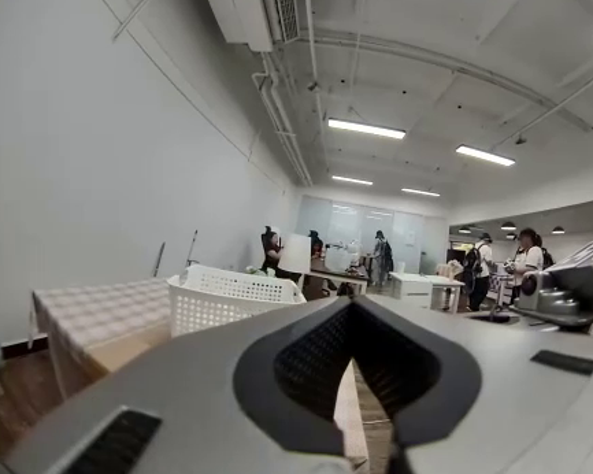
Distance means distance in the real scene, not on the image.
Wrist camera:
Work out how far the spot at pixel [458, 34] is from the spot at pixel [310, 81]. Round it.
2.3 m
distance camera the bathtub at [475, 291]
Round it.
I can't tell, because I don't see any bathtub.
